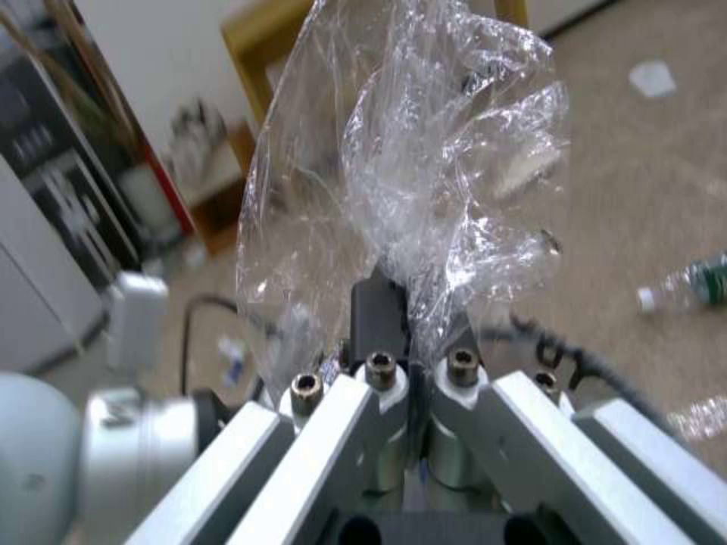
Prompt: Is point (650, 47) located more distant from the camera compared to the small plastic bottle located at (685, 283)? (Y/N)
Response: Y

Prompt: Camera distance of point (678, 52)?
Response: The range from the camera to point (678, 52) is 1.34 meters.

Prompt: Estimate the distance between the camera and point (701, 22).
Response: In camera coordinates, point (701, 22) has a depth of 1.42 meters.

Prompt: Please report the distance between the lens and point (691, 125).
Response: As far as I can tell, point (691, 125) is 1.03 meters from the camera.

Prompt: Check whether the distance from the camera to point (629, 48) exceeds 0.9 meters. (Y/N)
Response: Y

